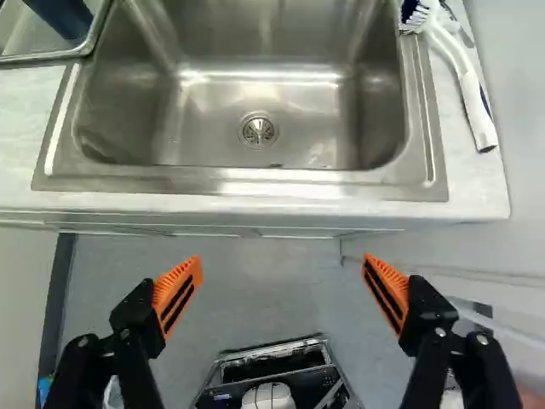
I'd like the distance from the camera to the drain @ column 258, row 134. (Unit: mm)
537 mm
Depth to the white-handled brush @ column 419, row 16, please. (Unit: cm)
32.5 cm
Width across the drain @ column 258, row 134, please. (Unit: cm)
9.9 cm
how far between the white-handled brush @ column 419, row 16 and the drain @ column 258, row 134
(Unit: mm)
378 mm
